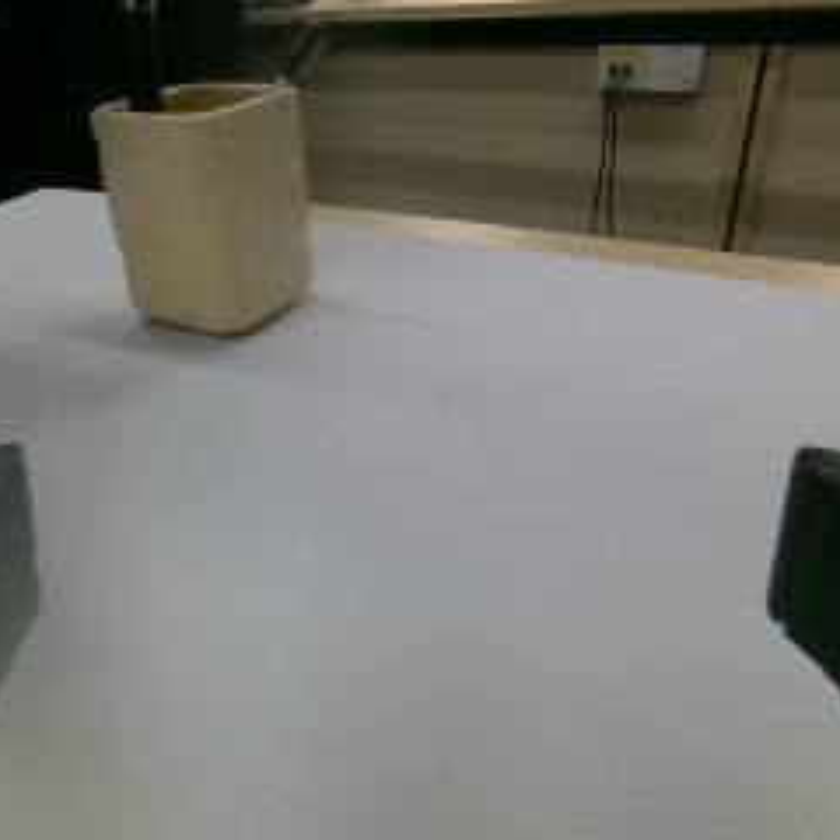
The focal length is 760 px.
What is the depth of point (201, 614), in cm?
22.3
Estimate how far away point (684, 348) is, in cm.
33.9
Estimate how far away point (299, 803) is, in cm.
17.1
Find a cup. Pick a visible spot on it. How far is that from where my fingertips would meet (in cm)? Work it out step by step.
Where the fingertips would meet: at (391, 463), depth ≈ 11.2 cm
Cup: at (204, 159), depth ≈ 33.2 cm
Ahead = object depth - fingertip depth = 33.2 - 11.2 = 22.0 cm
Right of the fingertips ≈ -6.4 cm
Down from the fingertips ≈ -12.0 cm
Distance = √(ahead² + right² + down²) = √(22.0² + (-6.4)² + (-12.0)²) = 25.9 cm
